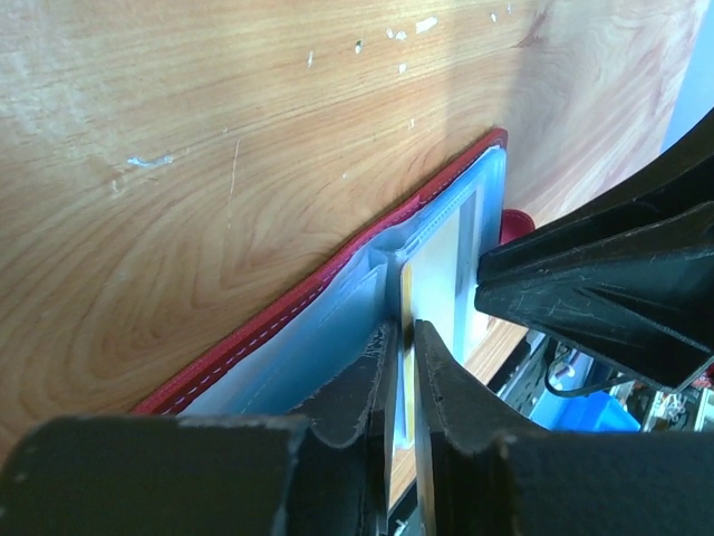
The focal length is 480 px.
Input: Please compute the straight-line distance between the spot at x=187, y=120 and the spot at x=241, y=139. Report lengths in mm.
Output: Roughly 11 mm in a straight line.
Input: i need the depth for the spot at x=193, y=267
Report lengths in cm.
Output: Maybe 9.3 cm.
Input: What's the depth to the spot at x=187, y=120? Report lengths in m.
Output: Estimated at 0.082 m.
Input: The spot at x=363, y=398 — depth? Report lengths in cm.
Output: Around 8.7 cm.
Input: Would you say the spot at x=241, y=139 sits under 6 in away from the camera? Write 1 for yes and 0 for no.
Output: 1
